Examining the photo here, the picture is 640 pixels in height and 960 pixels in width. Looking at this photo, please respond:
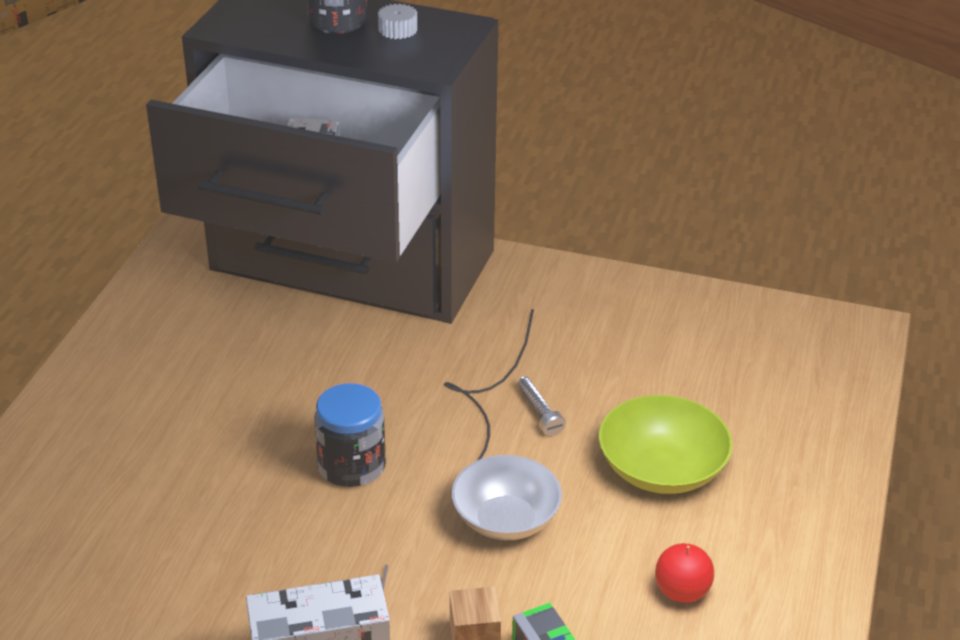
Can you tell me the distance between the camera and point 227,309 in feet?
6.717

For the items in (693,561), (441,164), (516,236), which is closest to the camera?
(693,561)

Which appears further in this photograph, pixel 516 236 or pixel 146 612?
pixel 516 236

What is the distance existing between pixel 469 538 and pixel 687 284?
549mm

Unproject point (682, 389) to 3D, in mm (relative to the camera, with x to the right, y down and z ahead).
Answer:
(248, 85, 1933)

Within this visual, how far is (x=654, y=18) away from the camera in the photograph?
162.62 inches

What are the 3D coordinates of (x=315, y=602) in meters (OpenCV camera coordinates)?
(-0.164, 0.281, 1.567)

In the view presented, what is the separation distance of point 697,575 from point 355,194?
0.567 meters

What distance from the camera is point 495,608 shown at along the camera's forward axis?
5.226ft

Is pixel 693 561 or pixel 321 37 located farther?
pixel 321 37

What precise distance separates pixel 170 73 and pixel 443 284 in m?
2.093

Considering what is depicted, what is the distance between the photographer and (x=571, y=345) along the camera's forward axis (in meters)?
1.997

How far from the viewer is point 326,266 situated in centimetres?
202.4

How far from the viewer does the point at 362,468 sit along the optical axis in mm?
1772

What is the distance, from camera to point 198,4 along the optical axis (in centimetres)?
416.5

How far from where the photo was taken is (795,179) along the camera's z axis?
3.536 meters

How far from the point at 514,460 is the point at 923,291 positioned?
169.1 cm
